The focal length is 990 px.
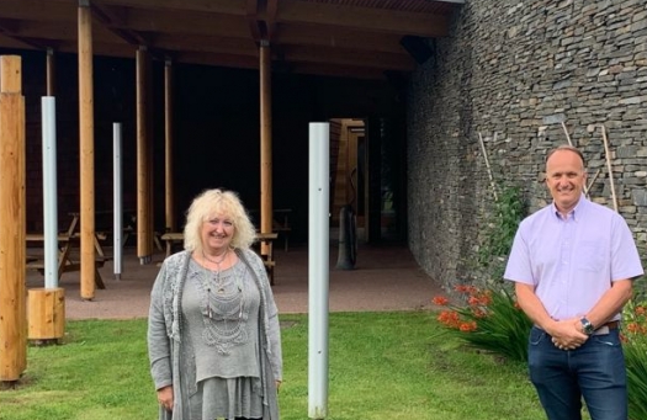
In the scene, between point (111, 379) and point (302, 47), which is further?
point (302, 47)

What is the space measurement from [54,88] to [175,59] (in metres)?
1.85

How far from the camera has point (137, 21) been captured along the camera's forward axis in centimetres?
1259

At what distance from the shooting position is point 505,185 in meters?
9.33

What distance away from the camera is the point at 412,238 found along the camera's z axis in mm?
16751

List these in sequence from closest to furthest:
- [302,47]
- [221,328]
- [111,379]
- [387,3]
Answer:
[221,328] → [111,379] → [387,3] → [302,47]

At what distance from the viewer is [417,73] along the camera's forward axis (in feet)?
49.9

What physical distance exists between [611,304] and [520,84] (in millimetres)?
5971

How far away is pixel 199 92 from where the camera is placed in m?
18.0

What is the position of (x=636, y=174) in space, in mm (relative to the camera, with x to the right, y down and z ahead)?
(2122, -242, 6716)

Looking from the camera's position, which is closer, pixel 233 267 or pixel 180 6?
pixel 233 267

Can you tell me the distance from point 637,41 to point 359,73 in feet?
34.7

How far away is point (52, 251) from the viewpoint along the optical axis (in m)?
8.10

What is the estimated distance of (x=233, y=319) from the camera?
3.33 metres

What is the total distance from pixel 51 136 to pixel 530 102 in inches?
161

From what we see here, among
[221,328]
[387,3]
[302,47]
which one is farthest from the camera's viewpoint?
[302,47]

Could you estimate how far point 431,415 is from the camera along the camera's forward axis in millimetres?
5735

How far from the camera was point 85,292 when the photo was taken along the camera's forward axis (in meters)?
10.6

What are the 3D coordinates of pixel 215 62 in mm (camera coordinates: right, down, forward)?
(-1709, -2329, 15828)

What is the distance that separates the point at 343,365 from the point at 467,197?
4.06m

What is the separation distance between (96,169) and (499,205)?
969 centimetres

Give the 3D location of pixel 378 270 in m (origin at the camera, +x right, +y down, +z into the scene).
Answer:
(0.79, 0.86, 14.19)

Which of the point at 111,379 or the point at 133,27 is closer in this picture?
the point at 111,379
